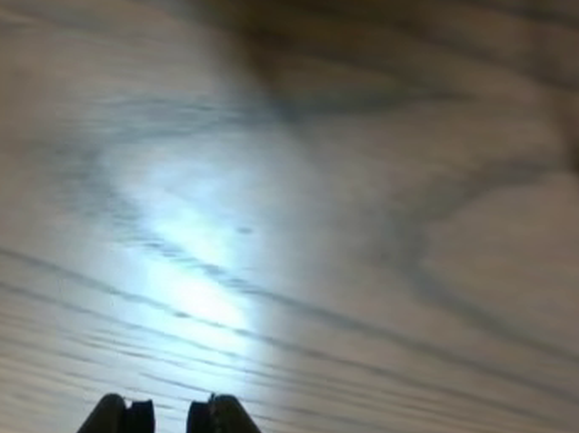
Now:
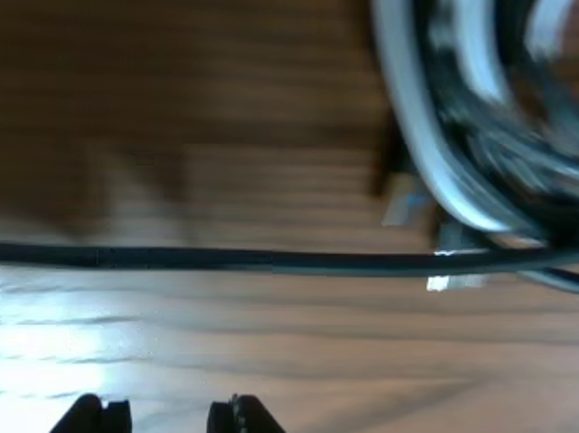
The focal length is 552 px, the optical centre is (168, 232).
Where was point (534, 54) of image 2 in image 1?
out of view
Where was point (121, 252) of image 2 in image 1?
out of view
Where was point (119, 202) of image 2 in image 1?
out of view
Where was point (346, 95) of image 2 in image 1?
out of view
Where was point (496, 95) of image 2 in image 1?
out of view
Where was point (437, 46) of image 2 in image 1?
out of view
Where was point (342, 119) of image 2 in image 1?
out of view
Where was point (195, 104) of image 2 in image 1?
out of view
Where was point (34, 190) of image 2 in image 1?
out of view
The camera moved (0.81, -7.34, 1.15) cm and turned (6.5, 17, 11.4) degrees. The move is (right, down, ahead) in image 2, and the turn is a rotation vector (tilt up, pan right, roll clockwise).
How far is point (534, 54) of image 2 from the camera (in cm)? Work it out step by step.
In image 1: out of view, so can't triangulate
Depth by eye ≈ 11.9 cm
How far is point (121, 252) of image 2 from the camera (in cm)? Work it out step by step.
In image 1: out of view, so can't triangulate
Depth by eye ≈ 12.7 cm
